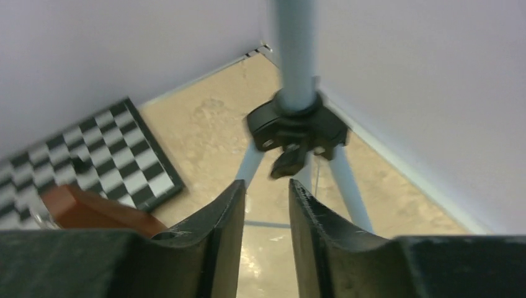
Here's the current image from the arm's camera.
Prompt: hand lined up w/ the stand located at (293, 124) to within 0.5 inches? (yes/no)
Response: no

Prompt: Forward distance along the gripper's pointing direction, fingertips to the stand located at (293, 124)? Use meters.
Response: 0.033 meters

